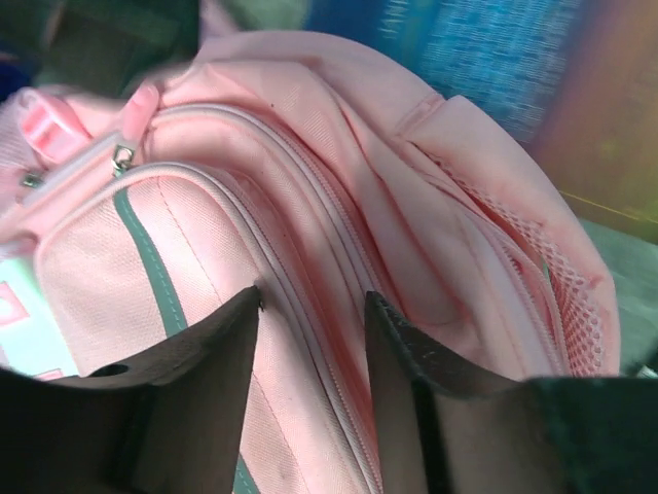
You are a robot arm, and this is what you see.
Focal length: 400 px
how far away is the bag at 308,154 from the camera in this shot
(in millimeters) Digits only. 151
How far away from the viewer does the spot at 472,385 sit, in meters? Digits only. 0.067
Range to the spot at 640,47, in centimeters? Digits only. 17.9
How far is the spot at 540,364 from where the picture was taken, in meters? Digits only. 0.136
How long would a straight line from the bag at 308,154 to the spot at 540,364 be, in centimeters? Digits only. 11.0
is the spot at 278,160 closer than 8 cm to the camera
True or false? False
